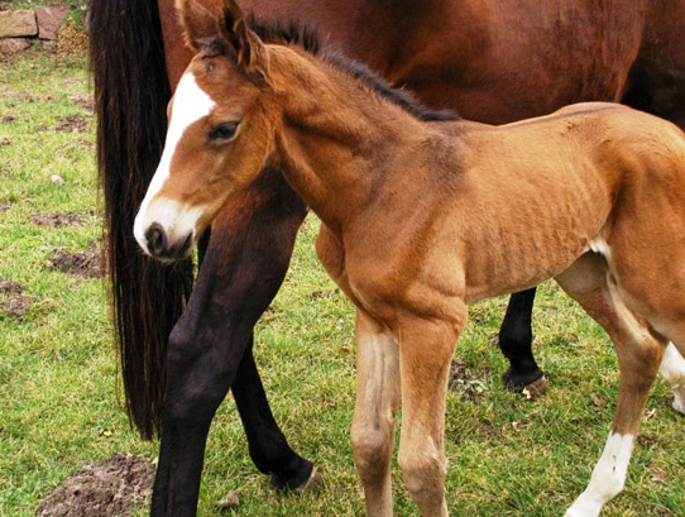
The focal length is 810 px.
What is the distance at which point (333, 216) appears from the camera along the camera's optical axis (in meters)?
2.25

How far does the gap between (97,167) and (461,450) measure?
5.97 ft

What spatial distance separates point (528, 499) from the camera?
9.86 feet

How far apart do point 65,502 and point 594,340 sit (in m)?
2.61

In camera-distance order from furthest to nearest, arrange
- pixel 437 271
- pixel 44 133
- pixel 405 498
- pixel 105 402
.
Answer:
pixel 44 133
pixel 105 402
pixel 405 498
pixel 437 271

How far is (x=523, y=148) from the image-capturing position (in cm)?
240

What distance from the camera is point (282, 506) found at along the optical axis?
305 cm

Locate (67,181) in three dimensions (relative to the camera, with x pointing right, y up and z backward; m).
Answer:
(-2.16, 0.60, -6.35)

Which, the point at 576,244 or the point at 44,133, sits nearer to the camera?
the point at 576,244

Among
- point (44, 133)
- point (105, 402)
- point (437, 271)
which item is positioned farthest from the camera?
point (44, 133)

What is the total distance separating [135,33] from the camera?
270 cm

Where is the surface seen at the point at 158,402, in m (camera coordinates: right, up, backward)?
(-0.70, -0.55, -3.08)

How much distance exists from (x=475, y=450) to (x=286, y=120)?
181 cm

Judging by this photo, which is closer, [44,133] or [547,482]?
[547,482]

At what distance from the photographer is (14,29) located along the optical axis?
426 inches

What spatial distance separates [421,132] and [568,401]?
1.87 meters

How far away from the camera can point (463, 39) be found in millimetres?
2859

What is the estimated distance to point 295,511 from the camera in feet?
9.90

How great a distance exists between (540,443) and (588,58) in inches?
62.4

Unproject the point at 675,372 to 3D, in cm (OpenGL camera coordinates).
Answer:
(140, -48, -337)

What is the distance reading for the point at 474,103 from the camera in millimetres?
3030

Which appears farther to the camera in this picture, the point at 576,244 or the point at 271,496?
the point at 271,496

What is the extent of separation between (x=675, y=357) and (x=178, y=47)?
239 cm
